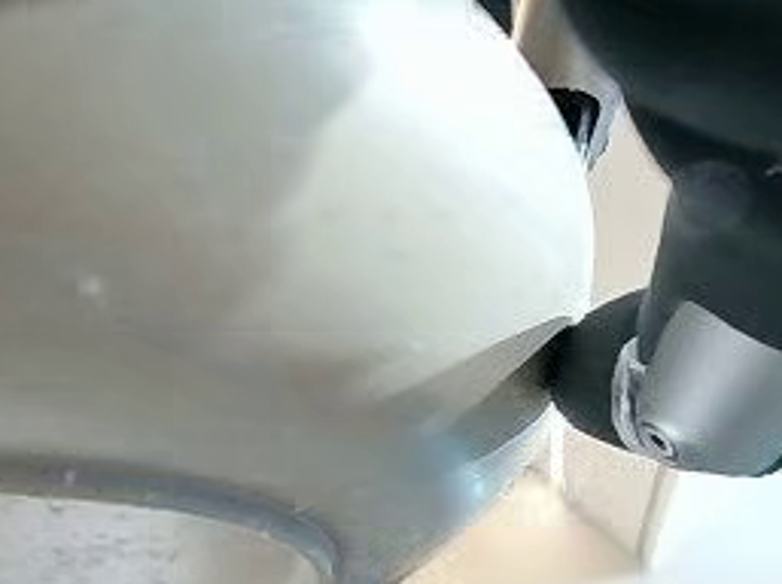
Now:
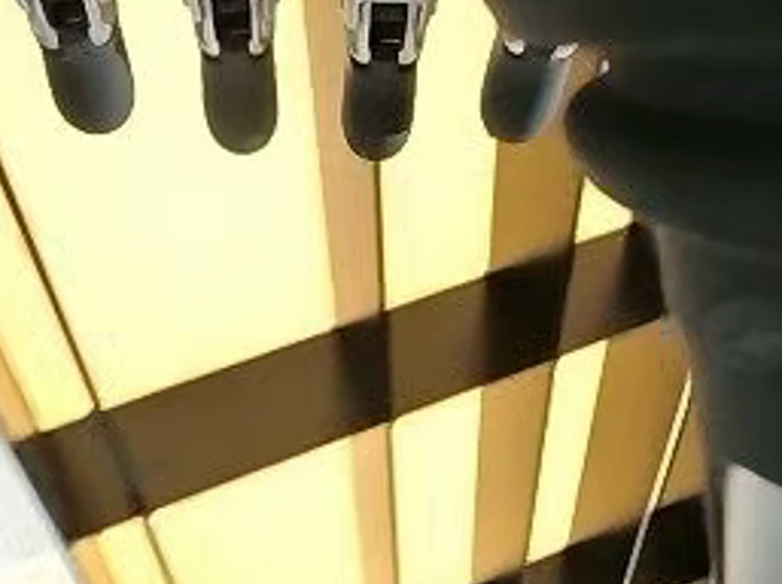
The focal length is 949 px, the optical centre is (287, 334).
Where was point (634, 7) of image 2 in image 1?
on the gripper
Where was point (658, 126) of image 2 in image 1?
on the gripper
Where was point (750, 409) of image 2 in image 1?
on the gripper
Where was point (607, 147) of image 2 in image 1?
on the gripper
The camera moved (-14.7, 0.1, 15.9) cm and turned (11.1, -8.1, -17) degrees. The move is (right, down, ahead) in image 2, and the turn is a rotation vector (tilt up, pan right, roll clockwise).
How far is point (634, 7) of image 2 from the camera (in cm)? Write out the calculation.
Match in image 1: it moves with the camera, so can't triangulate
Depth: about 5.8 cm
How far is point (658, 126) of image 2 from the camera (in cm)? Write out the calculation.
Match in image 1: it moves with the camera, so can't triangulate
Depth: about 6.3 cm
